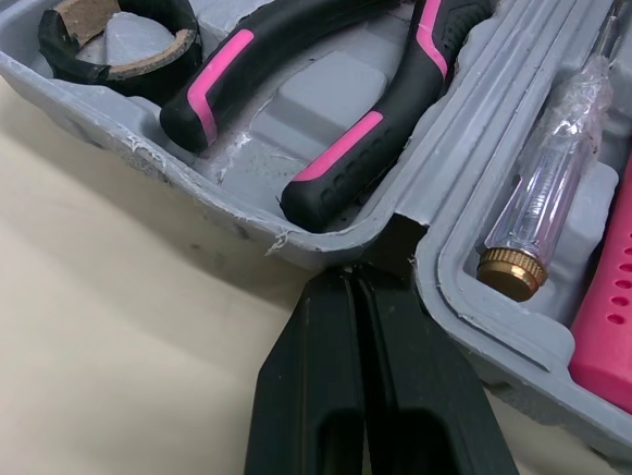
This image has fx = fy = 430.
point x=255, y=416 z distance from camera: 60 mm
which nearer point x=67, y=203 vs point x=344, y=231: point x=344, y=231
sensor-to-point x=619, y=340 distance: 77 mm
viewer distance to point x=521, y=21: 120 mm
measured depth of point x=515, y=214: 93 mm
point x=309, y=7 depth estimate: 120 mm
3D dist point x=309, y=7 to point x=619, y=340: 110 mm
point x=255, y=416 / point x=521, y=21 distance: 124 mm
